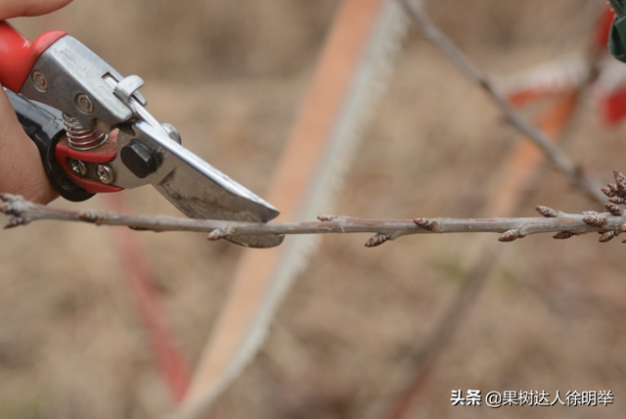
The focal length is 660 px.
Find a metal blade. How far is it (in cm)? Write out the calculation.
Pixel: (193, 183)
Edges: (118, 138), (281, 236)
Span in pixels = √((281 - 118)² + (236 - 138)²) = 190 px
Actual span ≈ 6.3 cm
Depth = focal length × actual span / span in pixels = 660 × 6.3 / 190 = 21.9 cm
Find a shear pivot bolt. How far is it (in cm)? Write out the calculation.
Pixel: (139, 159)
Edges: (126, 146), (153, 172)
Span in pixels = √((153 - 126)² + (172 - 146)²) = 37 px
Actual span ≈ 1.3 cm
Depth = focal length × actual span / span in pixels = 660 × 1.3 / 37 = 23.2 cm
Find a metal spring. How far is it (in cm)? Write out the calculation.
Pixel: (82, 134)
Edges: (63, 122), (102, 144)
Span in pixels = √((102 - 63)² + (144 - 122)²) = 45 px
Actual span ≈ 1.6 cm
Depth = focal length × actual span / span in pixels = 660 × 1.6 / 45 = 23.5 cm
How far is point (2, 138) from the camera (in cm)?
22.0
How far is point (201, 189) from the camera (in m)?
0.217
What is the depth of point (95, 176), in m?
0.242
